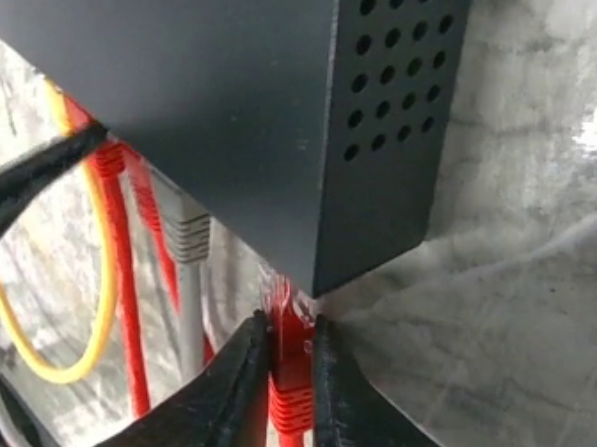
Q1. Could you estimate how far the red plug at (294,378) is from the camera? Reply in plain English.
A1. Looks like 105 millimeters.

Q2. which of the spot at pixel (489,61) and the spot at pixel (413,375) does the camera see from farther away
Reply in plain English.
A2. The spot at pixel (413,375) sits farther back.

Q3. Tell me the distance between the camera and the spot at pixel (153,32). Reply in plain English.
A3. Somewhere near 114 millimeters.

Q4. So is the spot at pixel (390,272) further from the camera than 260 millimeters, would you say? Yes or no?
A4. No

Q5. Which object lies further away from the lens, the spot at pixel (80,50) or the spot at pixel (478,96)? Reply in plain English.
A5. It would be the spot at pixel (80,50).

